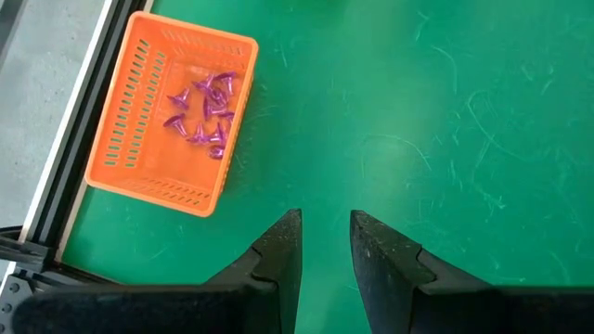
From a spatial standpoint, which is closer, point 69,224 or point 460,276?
point 460,276

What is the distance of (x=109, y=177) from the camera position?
0.262m

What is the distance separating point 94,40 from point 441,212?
0.395 m

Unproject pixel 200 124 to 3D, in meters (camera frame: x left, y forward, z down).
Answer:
(0.098, 0.299, -0.045)

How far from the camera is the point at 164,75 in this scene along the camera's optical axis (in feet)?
0.981

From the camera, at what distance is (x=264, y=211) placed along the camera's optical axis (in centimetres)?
30.0

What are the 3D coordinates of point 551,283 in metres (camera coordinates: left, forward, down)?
(-0.245, 0.289, 0.110)

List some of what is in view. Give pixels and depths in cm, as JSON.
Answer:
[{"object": "orange basket", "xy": [129, 139], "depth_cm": 28.1}]

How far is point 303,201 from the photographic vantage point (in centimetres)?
29.9

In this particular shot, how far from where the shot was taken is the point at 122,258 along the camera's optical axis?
303mm

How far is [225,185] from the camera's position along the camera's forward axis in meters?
0.302

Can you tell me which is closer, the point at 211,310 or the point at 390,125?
the point at 211,310

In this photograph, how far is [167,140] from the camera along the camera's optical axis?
30.0cm

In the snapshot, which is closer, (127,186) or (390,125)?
(127,186)

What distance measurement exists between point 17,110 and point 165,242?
133.2 centimetres

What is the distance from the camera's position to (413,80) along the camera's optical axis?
300 millimetres

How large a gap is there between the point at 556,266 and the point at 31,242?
1.674 feet

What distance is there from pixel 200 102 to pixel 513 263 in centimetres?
34.6
